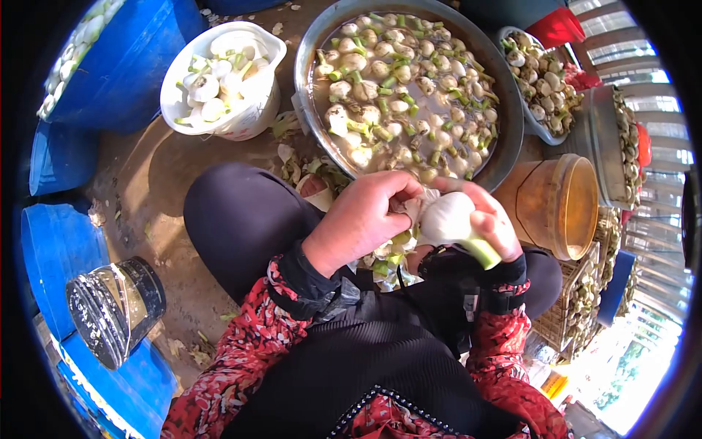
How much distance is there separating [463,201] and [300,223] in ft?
0.663

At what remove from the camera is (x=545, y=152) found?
70.3cm

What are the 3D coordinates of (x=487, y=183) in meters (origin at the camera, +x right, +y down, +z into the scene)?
(0.373, -0.112, 0.564)

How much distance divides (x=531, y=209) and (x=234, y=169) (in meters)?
0.668

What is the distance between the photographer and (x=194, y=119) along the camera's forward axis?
1.125 ft

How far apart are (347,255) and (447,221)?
11.0cm

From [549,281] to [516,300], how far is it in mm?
114

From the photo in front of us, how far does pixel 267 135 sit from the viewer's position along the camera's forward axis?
57.3 cm

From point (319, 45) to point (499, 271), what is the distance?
0.591m

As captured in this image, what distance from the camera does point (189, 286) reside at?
0.597 metres

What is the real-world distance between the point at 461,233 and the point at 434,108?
41.1cm

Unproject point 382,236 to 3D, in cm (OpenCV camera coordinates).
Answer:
(2.5, 1.5, 22.2)

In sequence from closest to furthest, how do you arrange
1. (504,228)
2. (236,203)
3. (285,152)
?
(236,203) → (504,228) → (285,152)

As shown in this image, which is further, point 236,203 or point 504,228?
point 504,228

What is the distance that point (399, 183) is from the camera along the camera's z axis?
232 mm

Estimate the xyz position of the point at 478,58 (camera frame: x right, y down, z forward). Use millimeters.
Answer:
(377, -508, 482)

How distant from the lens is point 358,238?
20.9cm

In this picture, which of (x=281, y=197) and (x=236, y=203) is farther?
(x=281, y=197)

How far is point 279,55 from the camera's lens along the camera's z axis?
0.331 metres

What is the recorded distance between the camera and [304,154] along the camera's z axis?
1.972 feet

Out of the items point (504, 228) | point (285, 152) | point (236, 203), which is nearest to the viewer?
point (236, 203)

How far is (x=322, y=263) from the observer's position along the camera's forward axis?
210mm
